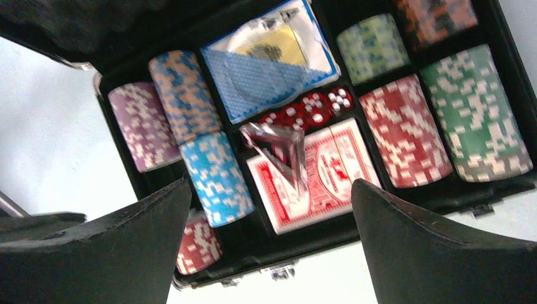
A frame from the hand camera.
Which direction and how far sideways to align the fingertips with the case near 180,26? 69 millimeters left.
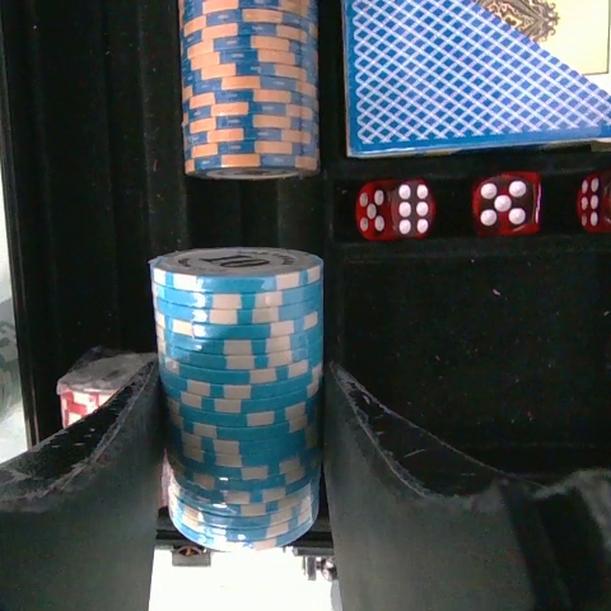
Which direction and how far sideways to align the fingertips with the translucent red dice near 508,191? 77 millimeters right.
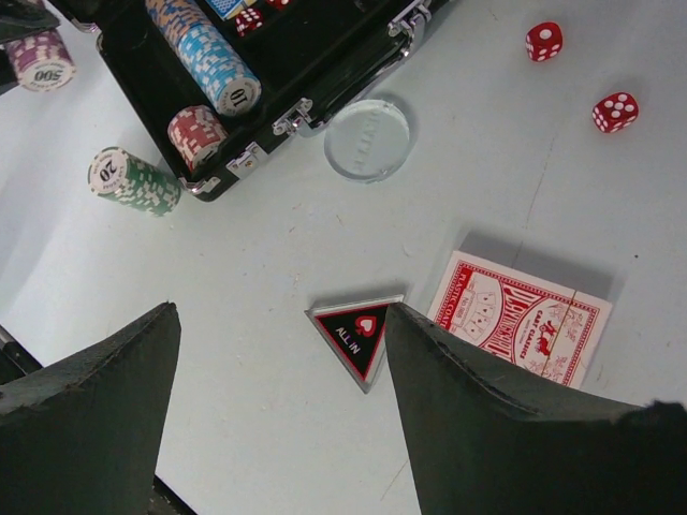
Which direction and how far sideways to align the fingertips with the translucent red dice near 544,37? 171 millimeters right.
